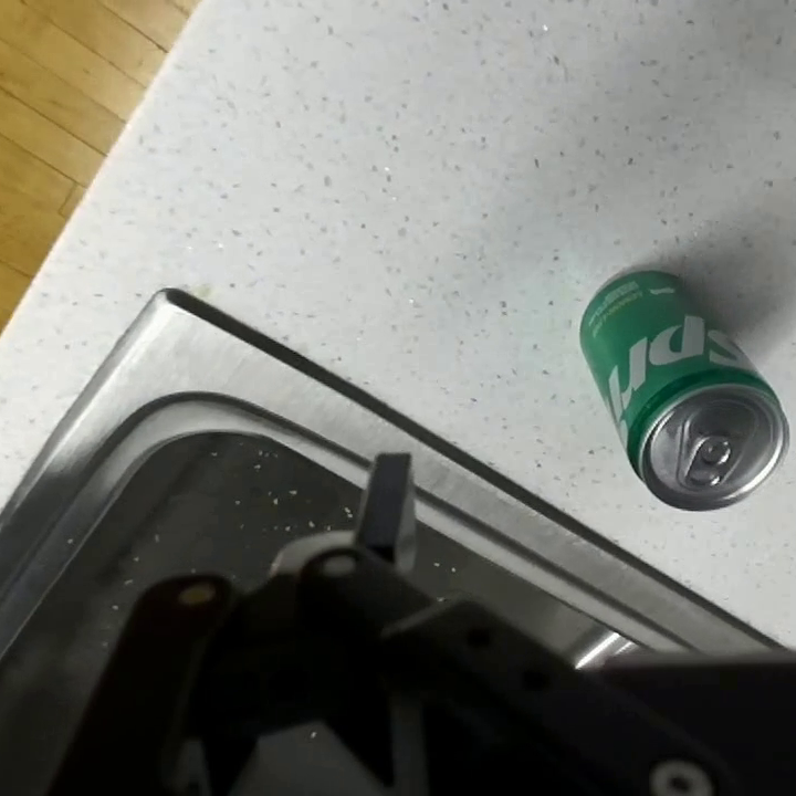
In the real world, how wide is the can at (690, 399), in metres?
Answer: 0.058
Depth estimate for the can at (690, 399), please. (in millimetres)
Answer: 283
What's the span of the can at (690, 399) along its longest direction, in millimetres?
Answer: 107
